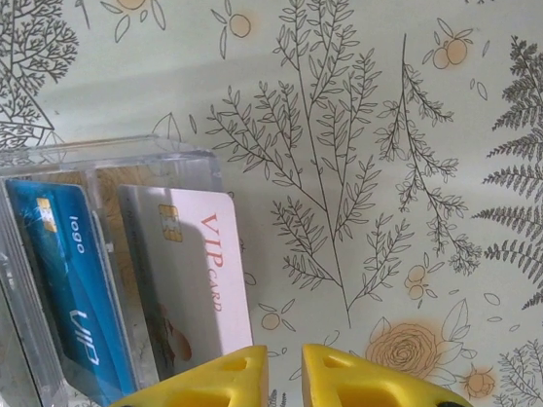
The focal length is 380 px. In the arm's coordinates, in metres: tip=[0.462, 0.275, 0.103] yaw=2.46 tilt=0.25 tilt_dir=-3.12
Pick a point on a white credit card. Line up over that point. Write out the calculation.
White credit card: at (182, 231)
Spot straight below the gripper: (246, 246)
Gap right in the picture ≈ -0.024 m
Gap up in the picture ≈ 0.026 m
Picture right, in the arm's axes = (cos(yaw), sin(yaw)) = (cos(2.46), sin(2.46)) = (-0.777, 0.630)
Picture up, in the arm's axes = (-sin(yaw), cos(yaw)) = (-0.630, -0.777)
Move = gap right × picture right + gap up × picture up = -0.024 × (-0.777, 0.630) + 0.026 × (-0.630, -0.777) = (0.002, -0.035) m
Goal = tip + move = (0.462, 0.275) + (0.002, -0.035) = (0.464, 0.240) m
Length of the move = √(0.002² + (-0.035)²) = 0.035 m
Lined up before moving (within 0.02 m)? 0.035 ≥ 0.02, so no
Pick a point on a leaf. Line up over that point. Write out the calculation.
Leaf: at (124, 24)
Spot straight below the gripper: (246, 246)
Gap right in the picture ≈ -0.042 m
Gap up in the picture ≈ 0.092 m
Picture right, in the arm's axes = (cos(yaw), sin(yaw)) = (cos(2.46), sin(2.46)) = (-0.777, 0.630)
Picture up, in the arm's axes = (-sin(yaw), cos(yaw)) = (-0.630, -0.777)
Move = gap right × picture right + gap up × picture up = -0.042 × (-0.777, 0.630) + 0.092 × (-0.630, -0.777) = (-0.025, -0.098) m
Goal = tip + move = (0.462, 0.275) + (-0.025, -0.098) = (0.437, 0.177) m
Length of the move = √((-0.025)² + (-0.098)²) = 0.101 m
Lined up before moving (within 0.02 m)? 0.101 ≥ 0.02, so no
